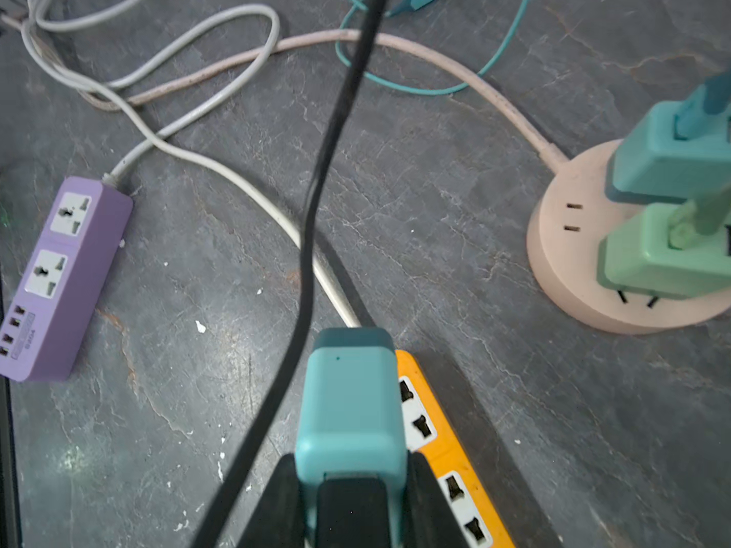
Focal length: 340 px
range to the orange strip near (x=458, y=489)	17.5 cm
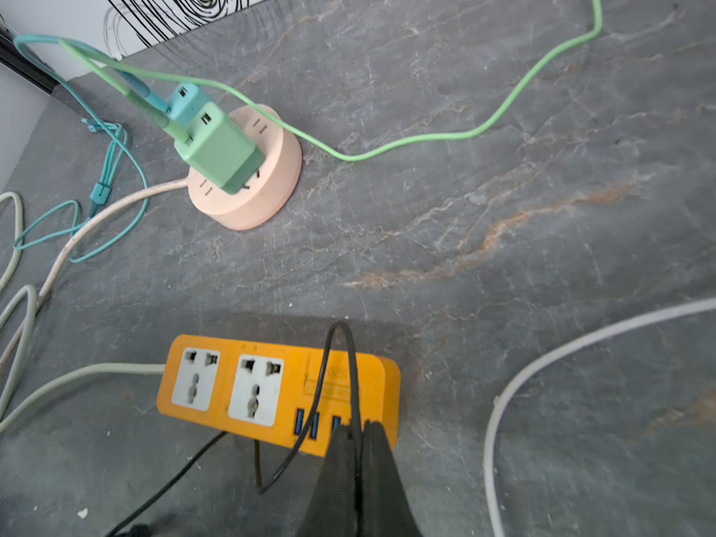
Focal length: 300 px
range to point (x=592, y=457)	13.7 cm
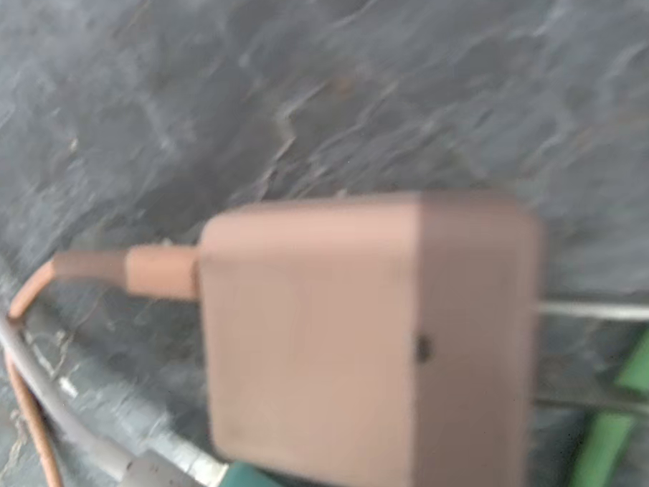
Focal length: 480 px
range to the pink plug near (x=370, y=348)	6.9 cm
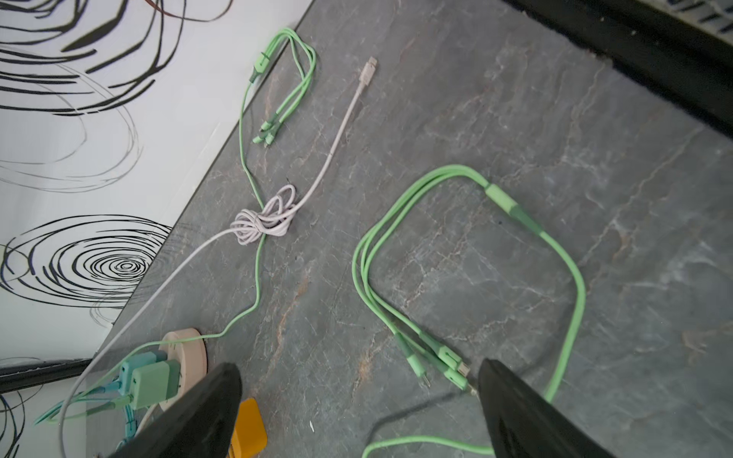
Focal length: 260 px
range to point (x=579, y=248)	15.0 cm
